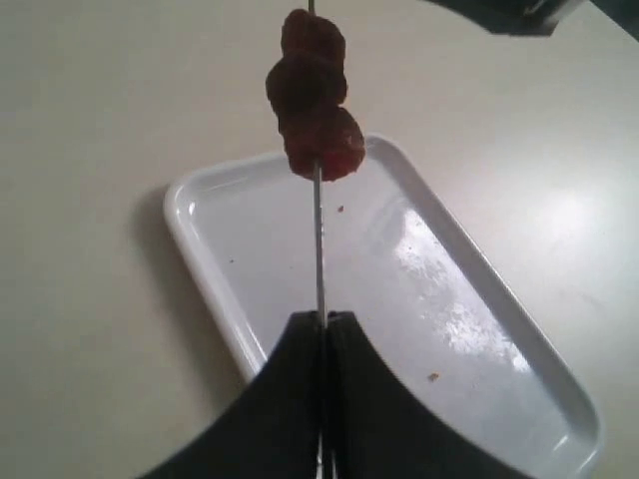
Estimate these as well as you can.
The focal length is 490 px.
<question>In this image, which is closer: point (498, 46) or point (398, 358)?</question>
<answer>point (398, 358)</answer>
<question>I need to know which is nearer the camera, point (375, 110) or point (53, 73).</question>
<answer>point (53, 73)</answer>
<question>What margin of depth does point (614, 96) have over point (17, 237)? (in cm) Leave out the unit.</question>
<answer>35.4</answer>
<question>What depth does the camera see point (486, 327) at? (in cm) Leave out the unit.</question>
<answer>31.9</answer>
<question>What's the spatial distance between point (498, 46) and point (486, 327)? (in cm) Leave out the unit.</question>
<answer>37.1</answer>
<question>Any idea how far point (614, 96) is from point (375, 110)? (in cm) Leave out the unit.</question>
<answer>36.7</answer>
